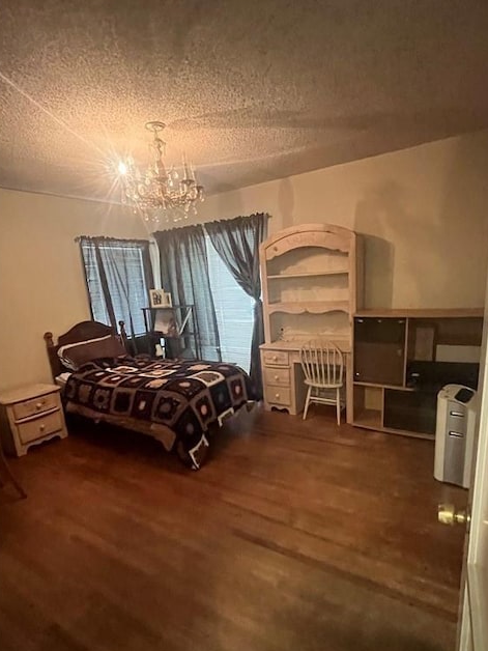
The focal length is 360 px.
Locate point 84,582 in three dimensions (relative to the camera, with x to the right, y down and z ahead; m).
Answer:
(-0.84, 1.35, 1.75)

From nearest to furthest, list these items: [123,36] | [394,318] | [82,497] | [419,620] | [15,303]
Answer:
[419,620] < [123,36] < [82,497] < [394,318] < [15,303]

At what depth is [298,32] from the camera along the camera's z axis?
1.70 m

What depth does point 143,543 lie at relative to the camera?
2.00 m

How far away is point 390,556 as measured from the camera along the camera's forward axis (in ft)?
5.77

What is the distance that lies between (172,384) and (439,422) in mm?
2083

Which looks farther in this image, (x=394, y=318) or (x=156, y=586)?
(x=394, y=318)

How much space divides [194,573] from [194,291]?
352cm

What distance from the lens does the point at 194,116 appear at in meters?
2.43

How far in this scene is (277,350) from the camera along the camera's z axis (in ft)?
12.4

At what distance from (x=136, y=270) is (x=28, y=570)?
373 centimetres

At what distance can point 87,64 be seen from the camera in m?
1.84

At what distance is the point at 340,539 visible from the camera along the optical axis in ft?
6.25

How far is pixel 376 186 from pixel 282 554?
3.22 metres

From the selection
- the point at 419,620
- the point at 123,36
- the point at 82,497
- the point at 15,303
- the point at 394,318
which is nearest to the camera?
the point at 419,620

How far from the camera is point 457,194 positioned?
316 cm

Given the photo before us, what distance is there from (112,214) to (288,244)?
237cm

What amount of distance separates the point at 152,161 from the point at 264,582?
3162 mm

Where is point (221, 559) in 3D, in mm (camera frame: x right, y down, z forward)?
(-124, 1291, 1833)

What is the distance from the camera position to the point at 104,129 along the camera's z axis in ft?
8.25

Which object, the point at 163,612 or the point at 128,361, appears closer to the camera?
the point at 163,612

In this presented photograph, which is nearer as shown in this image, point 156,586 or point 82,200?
point 156,586

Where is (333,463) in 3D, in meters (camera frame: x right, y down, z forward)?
(0.71, 1.11, 2.72)
